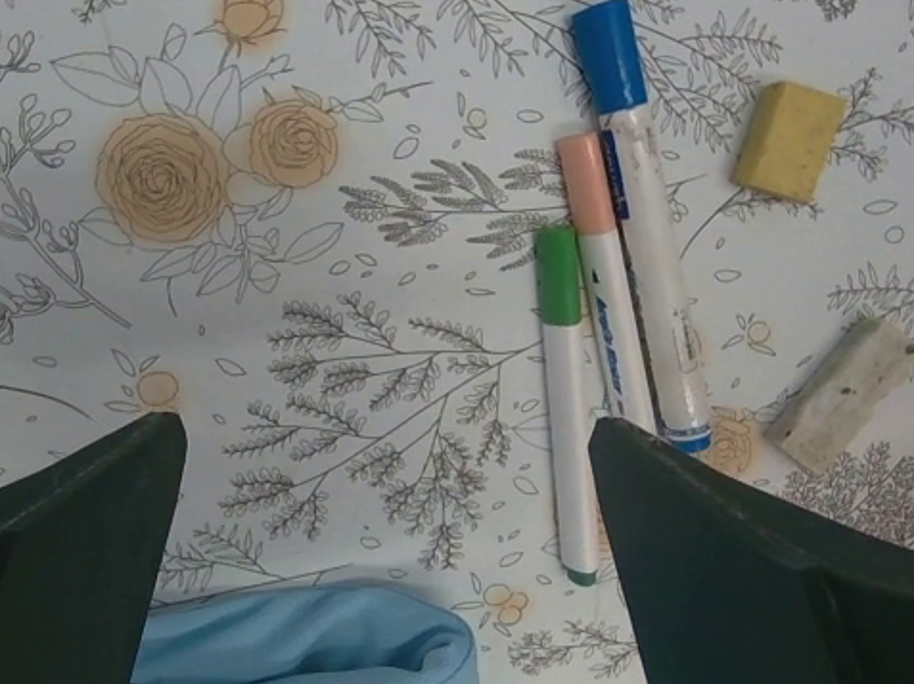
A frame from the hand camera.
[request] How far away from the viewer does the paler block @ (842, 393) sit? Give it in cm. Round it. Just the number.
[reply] 25
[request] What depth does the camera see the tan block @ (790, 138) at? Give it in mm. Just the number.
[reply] 227
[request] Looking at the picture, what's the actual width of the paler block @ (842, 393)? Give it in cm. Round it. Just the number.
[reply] 2
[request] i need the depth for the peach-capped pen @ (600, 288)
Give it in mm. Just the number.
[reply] 236
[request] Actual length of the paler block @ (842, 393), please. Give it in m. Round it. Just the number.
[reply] 0.06
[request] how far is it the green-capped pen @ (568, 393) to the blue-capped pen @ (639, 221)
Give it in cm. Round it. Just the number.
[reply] 6
